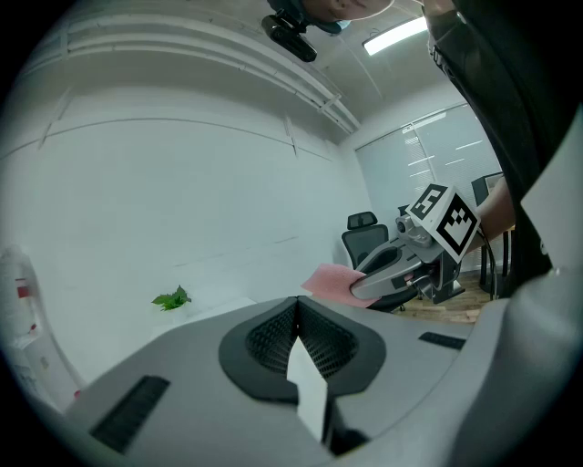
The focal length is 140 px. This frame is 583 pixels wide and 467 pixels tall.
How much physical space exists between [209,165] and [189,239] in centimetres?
55.6

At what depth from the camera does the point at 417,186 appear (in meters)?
1.647

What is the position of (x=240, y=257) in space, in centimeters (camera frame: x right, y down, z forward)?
(-38.0, 17.8, 92.7)

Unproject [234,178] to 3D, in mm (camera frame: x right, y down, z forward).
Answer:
(-464, -425, 990)

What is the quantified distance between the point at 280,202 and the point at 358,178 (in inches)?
71.31

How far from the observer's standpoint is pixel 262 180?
116.2 cm

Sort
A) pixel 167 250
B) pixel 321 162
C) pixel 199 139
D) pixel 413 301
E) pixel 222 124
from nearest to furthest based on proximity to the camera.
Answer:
1. pixel 167 250
2. pixel 199 139
3. pixel 222 124
4. pixel 413 301
5. pixel 321 162

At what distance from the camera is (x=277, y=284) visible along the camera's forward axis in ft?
3.559

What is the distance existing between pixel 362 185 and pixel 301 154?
1326 mm

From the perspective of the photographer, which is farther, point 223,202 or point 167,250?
point 223,202

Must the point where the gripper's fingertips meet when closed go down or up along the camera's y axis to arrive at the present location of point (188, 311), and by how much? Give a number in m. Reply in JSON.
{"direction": "down", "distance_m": 0.418}

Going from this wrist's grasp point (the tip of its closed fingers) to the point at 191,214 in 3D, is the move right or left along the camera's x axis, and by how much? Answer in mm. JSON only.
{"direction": "left", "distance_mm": 661}

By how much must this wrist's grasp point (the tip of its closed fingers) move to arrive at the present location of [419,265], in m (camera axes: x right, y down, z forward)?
(0.138, -0.015, 0.015)

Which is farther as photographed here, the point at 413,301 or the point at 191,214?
the point at 413,301

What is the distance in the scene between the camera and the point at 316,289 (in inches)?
7.66

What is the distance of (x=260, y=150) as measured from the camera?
3.911ft

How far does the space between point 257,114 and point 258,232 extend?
1347 millimetres

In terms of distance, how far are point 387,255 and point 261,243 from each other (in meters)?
0.959

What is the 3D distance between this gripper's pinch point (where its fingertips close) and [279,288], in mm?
1068

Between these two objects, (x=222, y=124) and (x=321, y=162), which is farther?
(x=321, y=162)

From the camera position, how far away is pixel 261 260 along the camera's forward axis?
1.037m

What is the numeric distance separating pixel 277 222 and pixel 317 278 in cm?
102.5

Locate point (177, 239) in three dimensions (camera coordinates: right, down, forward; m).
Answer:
(-0.702, 0.042, 0.685)

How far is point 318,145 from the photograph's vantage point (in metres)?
1.935

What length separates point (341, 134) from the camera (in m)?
2.333

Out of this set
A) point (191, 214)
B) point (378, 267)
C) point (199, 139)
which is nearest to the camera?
point (378, 267)

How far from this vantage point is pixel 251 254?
99.3cm
